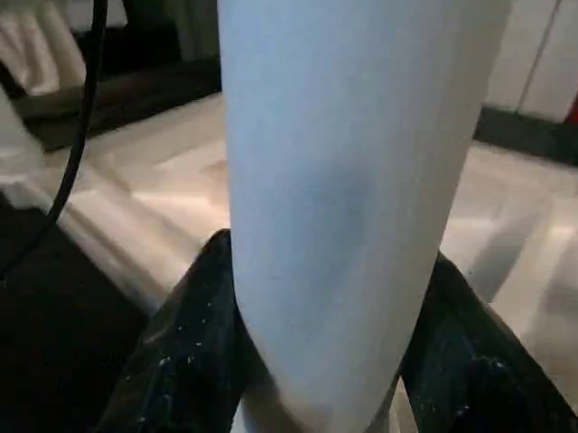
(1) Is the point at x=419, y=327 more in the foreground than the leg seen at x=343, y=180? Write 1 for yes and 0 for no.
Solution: 0
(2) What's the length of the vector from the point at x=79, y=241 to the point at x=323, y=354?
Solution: 36.4 centimeters
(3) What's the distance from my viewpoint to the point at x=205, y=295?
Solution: 6.6 centimeters
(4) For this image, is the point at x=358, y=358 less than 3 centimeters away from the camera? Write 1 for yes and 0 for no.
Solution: 0
